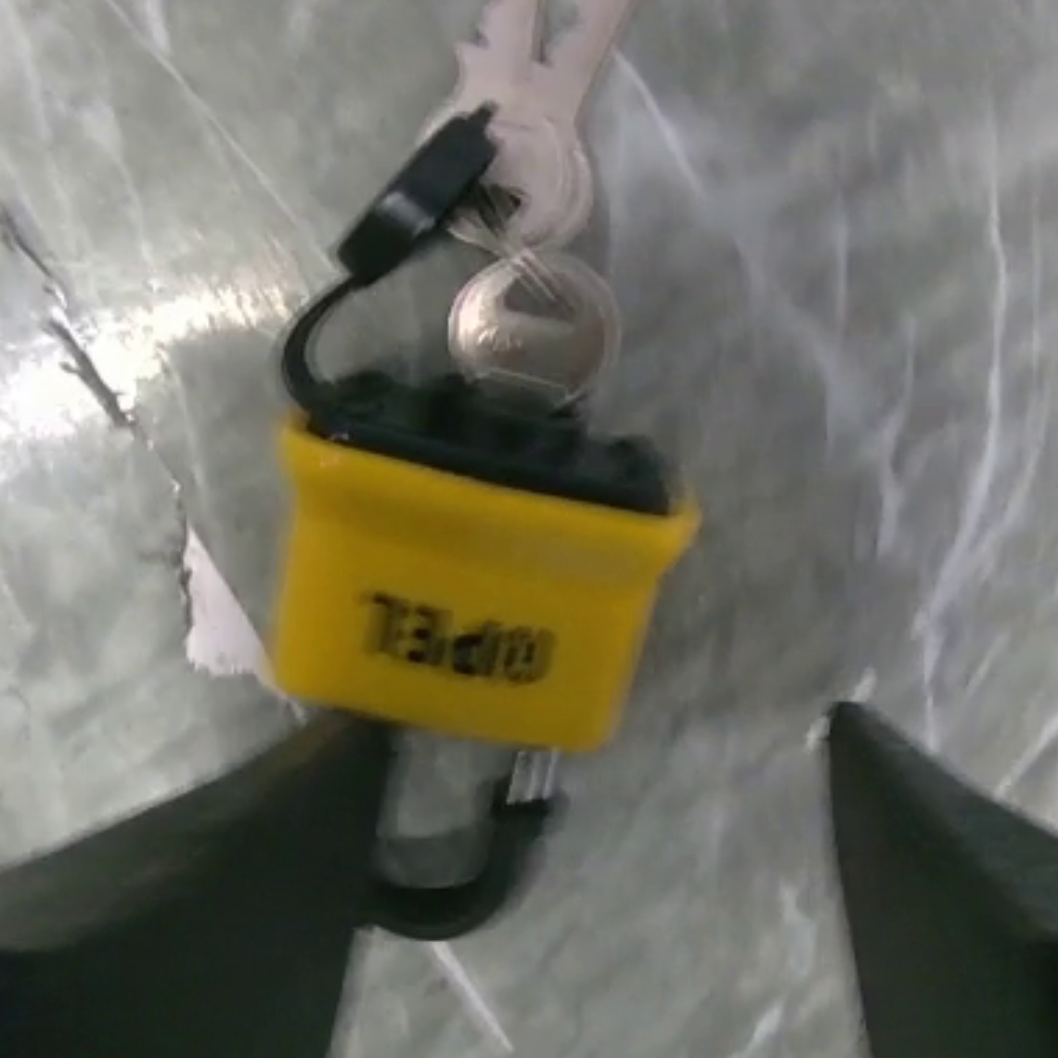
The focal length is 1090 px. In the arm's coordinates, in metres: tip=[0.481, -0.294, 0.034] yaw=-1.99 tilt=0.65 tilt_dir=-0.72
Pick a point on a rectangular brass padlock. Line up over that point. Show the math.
Rectangular brass padlock: at (477, 555)
Spot straight below the gripper: (607, 721)
Offset right in the image ≈ -0.018 m
Offset up in the image ≈ 0.028 m
Image right, in the arm's axes = (cos(yaw), sin(yaw)) = (cos(-1.99), sin(-1.99)) = (-0.407, -0.913)
Image up, in the arm's axes = (-sin(yaw), cos(yaw)) = (0.913, -0.407)
Move = offset right × image right + offset up × image up = -0.018 × (-0.407, -0.913) + 0.028 × (0.913, -0.407) = (0.033, 0.005) m
Goal = tip + move = (0.481, -0.294) + (0.033, 0.005) = (0.514, -0.289) m
Distance to move = √(0.033² + 0.005²) = 0.033 m
Lined up already (within 0.02 m)? 0.033 ≥ 0.02, so no
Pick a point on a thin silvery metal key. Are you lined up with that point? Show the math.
Thin silvery metal key: at (538, 179)
Spot straight below the gripper: (607, 721)
Offset right in the image ≈ -0.008 m
Offset up in the image ≈ 0.071 m
Image right, in the arm's axes = (cos(yaw), sin(yaw)) = (cos(-1.99), sin(-1.99)) = (-0.407, -0.913)
Image up, in the arm's axes = (-sin(yaw), cos(yaw)) = (0.913, -0.407)
Move = offset right × image right + offset up × image up = -0.008 × (-0.407, -0.913) + 0.071 × (0.913, -0.407) = (0.068, -0.022) m
Goal = tip + move = (0.481, -0.294) + (0.068, -0.022) = (0.549, -0.316) m
Distance to move = √(0.068² + (-0.022)²) = 0.071 m
Lined up (within 0.02 m)? 0.071 ≥ 0.02, so no
